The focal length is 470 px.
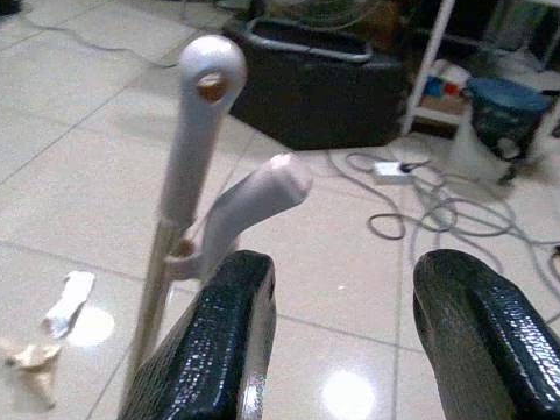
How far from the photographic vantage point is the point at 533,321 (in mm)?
65

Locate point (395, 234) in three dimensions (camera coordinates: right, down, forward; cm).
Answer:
(33.4, 7.4, 134.8)

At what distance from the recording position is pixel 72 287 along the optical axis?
3.426ft

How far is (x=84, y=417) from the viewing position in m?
0.84

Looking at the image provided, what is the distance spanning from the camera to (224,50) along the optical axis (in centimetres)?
19.7

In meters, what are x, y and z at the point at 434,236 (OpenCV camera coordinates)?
(0.457, 0.081, 1.361)

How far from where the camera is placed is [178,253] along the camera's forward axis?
0.26 meters

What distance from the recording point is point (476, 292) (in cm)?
7.2

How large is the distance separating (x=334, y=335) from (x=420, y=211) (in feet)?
1.96

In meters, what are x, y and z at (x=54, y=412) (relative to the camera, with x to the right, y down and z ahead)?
(-0.401, 0.361, 0.844)

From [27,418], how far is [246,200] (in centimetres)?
83.3

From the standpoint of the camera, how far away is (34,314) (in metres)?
0.99

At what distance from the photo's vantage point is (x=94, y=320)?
1.00 m

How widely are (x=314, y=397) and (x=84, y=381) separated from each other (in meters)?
0.44

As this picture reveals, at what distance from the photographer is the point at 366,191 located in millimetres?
1505
